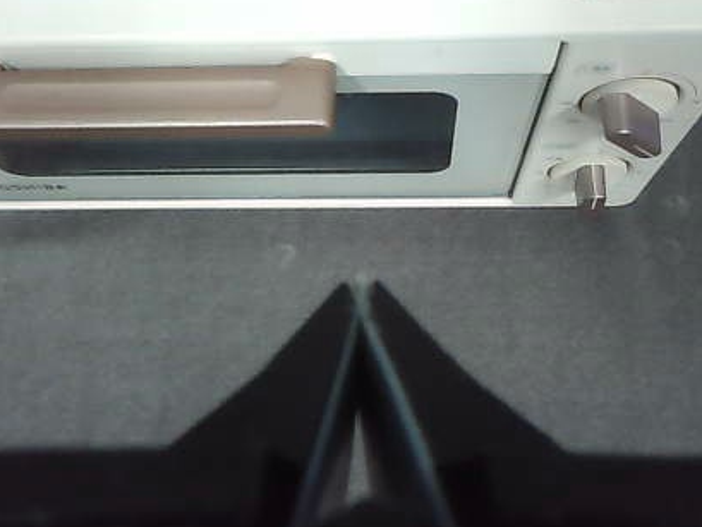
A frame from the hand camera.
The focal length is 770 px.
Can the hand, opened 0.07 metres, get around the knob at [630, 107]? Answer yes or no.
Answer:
yes
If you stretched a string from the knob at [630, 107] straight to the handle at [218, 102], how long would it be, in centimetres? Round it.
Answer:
I'd say 15 centimetres.
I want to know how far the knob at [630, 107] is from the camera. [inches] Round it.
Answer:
Around 12 inches.
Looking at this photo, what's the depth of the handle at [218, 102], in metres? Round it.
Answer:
Close to 0.27 metres.
